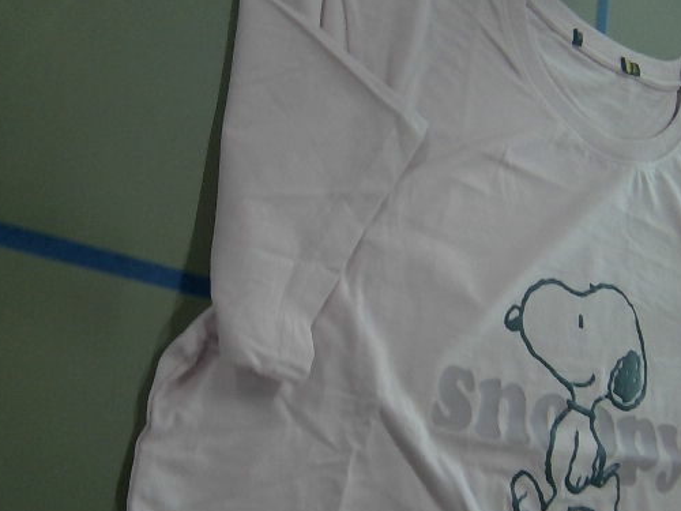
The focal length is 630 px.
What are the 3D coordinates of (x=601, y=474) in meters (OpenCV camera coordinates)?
(0.155, 0.130, 0.373)

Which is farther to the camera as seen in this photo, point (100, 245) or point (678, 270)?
point (678, 270)

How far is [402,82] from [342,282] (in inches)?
4.80

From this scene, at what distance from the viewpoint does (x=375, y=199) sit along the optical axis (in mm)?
335

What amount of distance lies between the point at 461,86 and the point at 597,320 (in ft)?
0.545

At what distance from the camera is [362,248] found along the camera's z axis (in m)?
0.326

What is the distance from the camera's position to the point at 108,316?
0.871 feet

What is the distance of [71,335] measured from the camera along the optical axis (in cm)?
25.8

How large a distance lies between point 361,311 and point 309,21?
0.505 feet

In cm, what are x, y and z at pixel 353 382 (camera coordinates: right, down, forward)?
(0.6, 6.3, 31.0)

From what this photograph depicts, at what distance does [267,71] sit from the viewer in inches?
12.63

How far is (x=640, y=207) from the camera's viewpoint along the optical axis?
433mm

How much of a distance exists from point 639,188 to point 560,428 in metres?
0.178

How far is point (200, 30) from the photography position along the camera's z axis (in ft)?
1.016

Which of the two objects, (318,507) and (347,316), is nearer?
(318,507)

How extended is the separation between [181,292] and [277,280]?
4.4cm

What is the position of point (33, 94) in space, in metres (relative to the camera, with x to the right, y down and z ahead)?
(-0.130, -0.068, 0.268)

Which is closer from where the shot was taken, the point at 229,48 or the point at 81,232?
the point at 81,232

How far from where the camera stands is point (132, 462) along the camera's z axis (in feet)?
0.849

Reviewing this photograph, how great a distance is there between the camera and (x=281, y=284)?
0.977ft

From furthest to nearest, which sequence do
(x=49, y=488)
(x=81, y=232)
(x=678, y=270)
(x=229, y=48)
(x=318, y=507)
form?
(x=678, y=270) → (x=229, y=48) → (x=318, y=507) → (x=81, y=232) → (x=49, y=488)

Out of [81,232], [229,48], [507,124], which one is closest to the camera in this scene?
[81,232]

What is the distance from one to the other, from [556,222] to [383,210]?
12.4 centimetres
